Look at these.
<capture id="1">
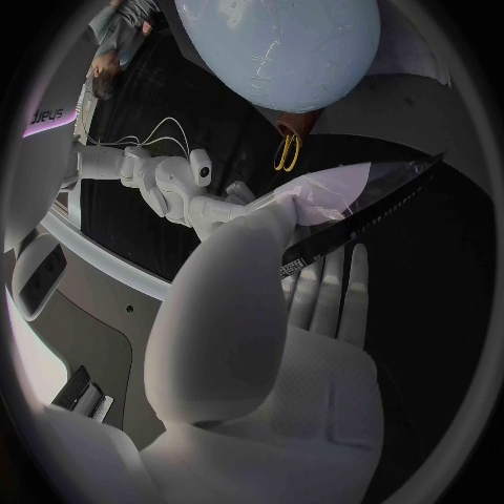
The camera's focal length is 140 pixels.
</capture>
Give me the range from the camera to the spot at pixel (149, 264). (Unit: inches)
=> 52.1 inches
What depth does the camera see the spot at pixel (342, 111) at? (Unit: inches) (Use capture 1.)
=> 8.8 inches
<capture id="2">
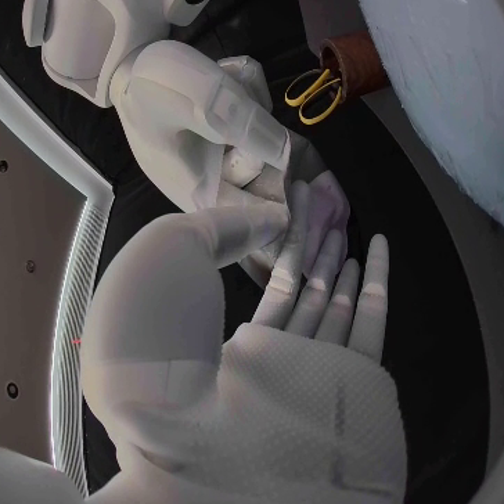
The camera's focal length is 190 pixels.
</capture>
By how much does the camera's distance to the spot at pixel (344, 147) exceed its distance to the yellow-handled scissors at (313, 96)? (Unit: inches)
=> 15.5 inches
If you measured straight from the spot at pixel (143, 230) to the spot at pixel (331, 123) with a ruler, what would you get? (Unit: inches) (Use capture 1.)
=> 60.3 inches
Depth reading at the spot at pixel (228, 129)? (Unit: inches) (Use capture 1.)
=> 34.2 inches
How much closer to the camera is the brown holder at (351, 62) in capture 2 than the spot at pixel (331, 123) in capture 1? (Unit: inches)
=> 4.1 inches
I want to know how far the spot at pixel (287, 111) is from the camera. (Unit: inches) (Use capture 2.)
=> 30.4 inches
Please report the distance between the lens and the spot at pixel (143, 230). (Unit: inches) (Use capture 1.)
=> 44.3 inches
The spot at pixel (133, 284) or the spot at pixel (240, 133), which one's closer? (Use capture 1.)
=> The spot at pixel (240, 133)
